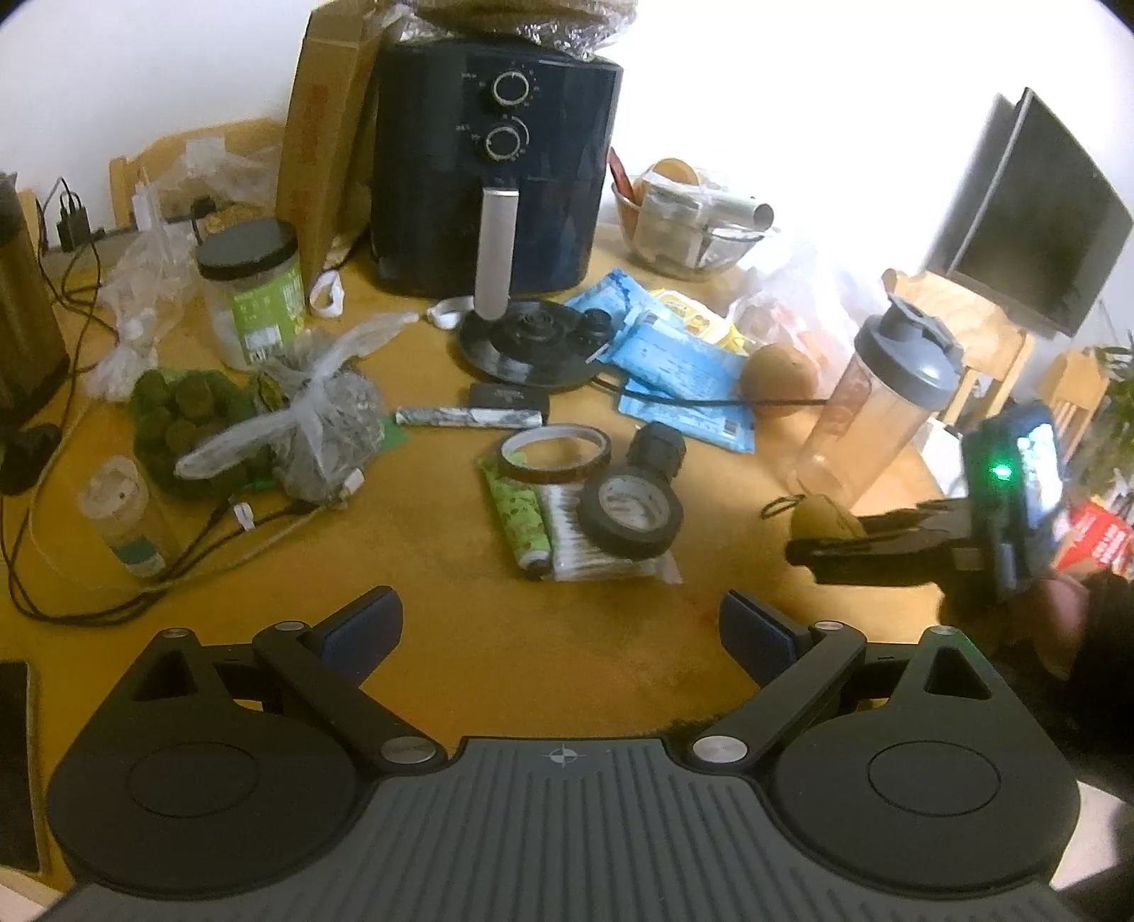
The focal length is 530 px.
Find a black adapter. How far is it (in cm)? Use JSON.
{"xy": [656, 450], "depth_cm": 32.9}
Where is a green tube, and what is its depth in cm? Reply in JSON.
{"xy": [514, 521], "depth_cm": 28.9}
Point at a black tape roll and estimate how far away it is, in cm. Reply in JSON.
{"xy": [628, 514], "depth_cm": 30.1}
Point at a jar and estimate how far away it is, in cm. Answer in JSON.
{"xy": [252, 291], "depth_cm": 29.0}
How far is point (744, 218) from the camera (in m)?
0.433
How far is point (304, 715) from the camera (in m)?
0.069
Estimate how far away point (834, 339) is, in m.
0.412
